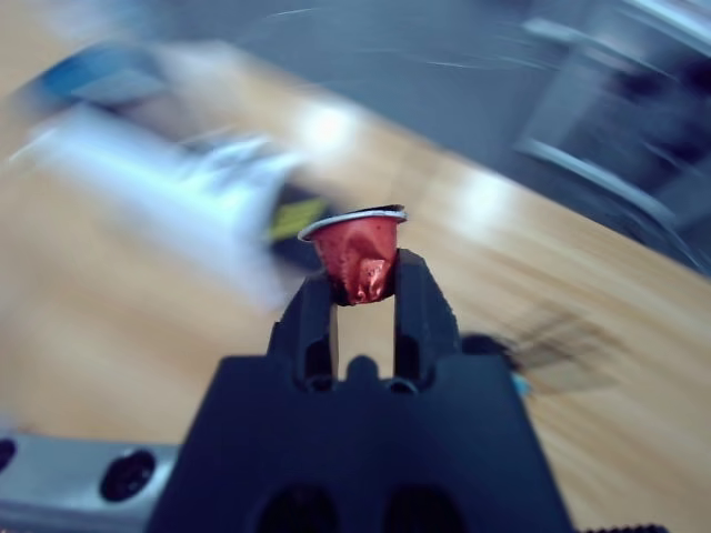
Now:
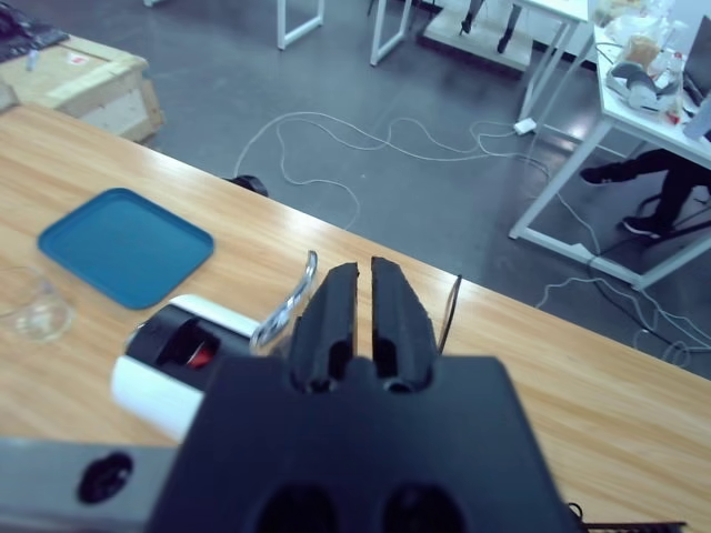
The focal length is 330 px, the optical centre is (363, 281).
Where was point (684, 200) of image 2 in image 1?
out of view
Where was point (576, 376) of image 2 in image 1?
[538, 244]
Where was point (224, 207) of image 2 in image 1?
[212, 60]
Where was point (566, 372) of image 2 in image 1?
[529, 239]
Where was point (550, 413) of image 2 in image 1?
[503, 270]
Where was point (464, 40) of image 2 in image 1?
out of view
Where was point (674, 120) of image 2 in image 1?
out of view
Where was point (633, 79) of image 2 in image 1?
out of view
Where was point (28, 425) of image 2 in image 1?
[29, 223]
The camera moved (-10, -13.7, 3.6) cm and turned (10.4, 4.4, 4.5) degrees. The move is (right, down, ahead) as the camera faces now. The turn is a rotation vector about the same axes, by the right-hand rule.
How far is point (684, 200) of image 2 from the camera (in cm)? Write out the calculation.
Match in image 1: out of view, so can't triangulate
Depth by eye ≈ 172.6 cm
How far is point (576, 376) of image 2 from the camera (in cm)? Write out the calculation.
Match in image 1: (538, 244)
Lens distortion: small
Corrected for the turn = (538, 244) rotated by (-10.4, -4.4, -4.5) degrees = (505, 292)
Shift in y = 292 - 376 = -84 px
Pixels from centre = 292 - 281 = 11 px
Depth = (focal length · move down - pixels from centre · move ahead) / shift = (330 · (-13.7) - 11 · 3.6) / (-84) = (-4521 - 39.6) / (-84) = -4560.6 / (-84) = 54.3 cm
